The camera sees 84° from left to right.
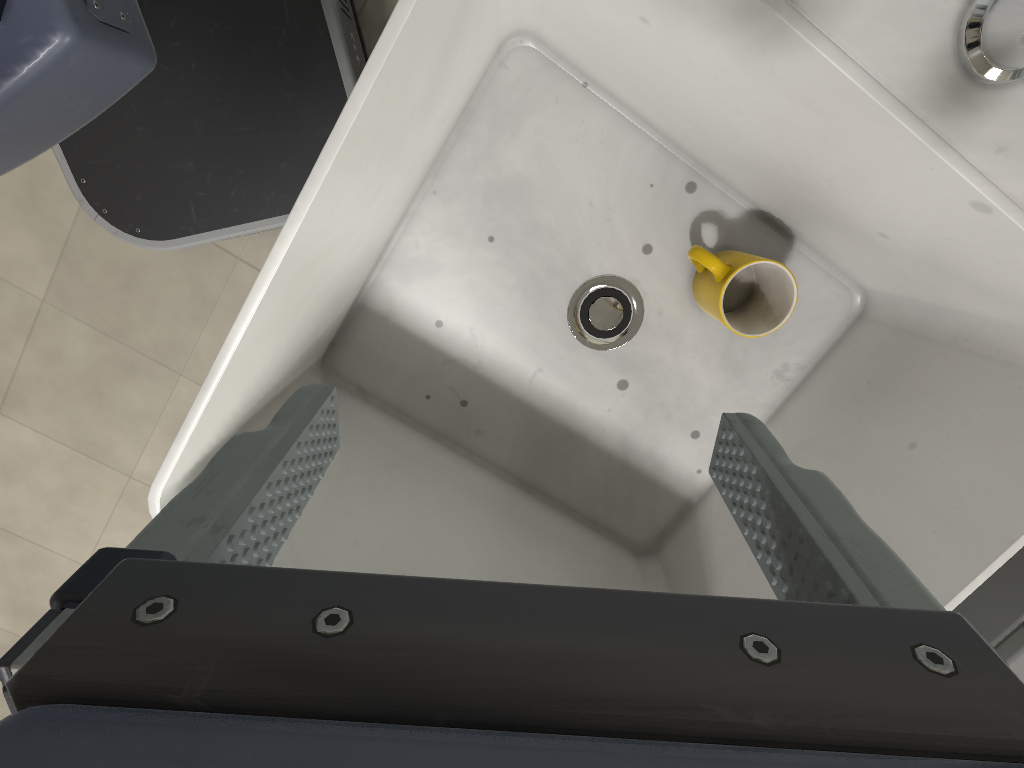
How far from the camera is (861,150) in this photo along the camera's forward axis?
0.382 m

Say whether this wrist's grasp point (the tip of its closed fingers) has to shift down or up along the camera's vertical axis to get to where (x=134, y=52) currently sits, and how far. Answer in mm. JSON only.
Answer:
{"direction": "up", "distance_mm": 200}

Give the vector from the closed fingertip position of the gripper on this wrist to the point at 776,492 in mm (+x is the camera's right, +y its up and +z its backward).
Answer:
(53, -11, 38)

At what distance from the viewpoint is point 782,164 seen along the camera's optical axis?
485 mm

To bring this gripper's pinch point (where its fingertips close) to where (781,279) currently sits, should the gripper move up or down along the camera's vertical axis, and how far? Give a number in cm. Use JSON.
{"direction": "up", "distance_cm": 12.1}

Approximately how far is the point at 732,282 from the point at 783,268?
9.4 cm

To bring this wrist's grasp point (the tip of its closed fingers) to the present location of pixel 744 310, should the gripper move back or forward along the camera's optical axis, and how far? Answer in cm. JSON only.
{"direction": "forward", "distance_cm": 49.4}

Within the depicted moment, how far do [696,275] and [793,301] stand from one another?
111 mm

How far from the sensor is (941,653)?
69 millimetres

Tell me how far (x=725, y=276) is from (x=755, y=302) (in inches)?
3.78

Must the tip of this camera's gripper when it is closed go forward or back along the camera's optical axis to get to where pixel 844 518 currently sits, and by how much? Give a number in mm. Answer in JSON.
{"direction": "back", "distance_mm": 48}

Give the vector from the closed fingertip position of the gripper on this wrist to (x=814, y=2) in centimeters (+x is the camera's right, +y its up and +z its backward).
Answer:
(15.6, 21.5, -14.1)

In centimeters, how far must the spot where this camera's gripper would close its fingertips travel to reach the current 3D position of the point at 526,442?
57.1

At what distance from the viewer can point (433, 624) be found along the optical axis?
0.222 feet

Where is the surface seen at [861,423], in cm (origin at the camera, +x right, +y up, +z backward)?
(36.6, -4.1, -60.0)

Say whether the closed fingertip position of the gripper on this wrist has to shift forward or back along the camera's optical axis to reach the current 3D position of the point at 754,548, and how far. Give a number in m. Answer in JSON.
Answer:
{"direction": "back", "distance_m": 0.031}

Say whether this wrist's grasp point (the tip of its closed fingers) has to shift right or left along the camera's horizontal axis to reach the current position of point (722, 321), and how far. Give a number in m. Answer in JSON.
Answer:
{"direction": "right", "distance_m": 0.212}

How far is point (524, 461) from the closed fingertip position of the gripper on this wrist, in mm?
583

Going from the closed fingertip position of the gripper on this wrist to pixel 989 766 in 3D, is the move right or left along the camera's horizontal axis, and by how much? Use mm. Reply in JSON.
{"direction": "right", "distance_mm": 43}

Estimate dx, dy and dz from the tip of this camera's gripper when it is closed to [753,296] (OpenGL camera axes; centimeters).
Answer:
(27.4, 11.4, -49.6)
